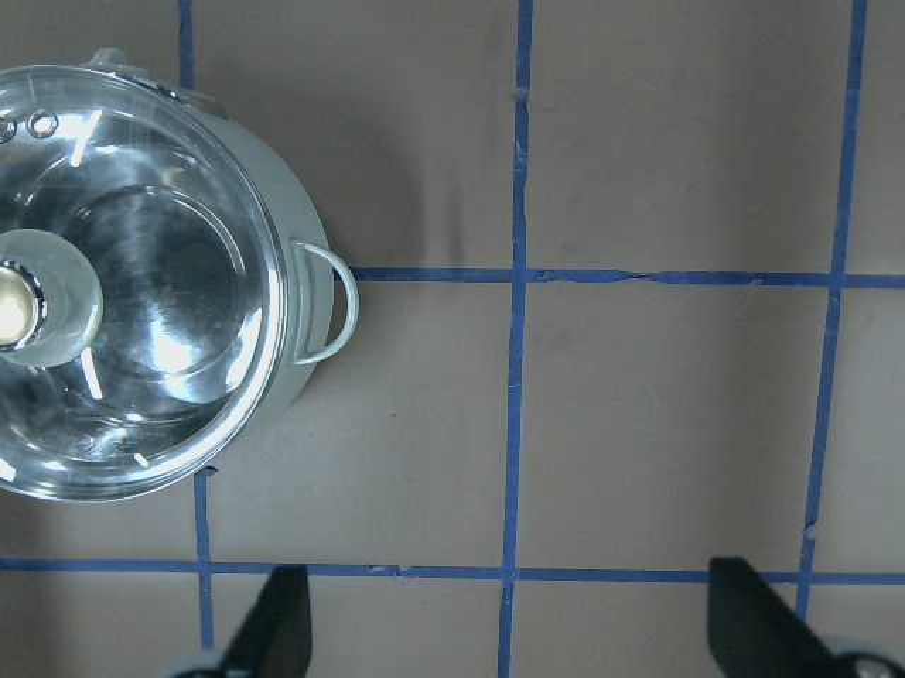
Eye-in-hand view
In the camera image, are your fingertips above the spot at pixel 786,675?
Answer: yes
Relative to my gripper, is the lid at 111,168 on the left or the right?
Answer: left
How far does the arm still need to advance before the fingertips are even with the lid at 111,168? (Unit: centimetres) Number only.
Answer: 27.0
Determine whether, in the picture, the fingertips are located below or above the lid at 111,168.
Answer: below
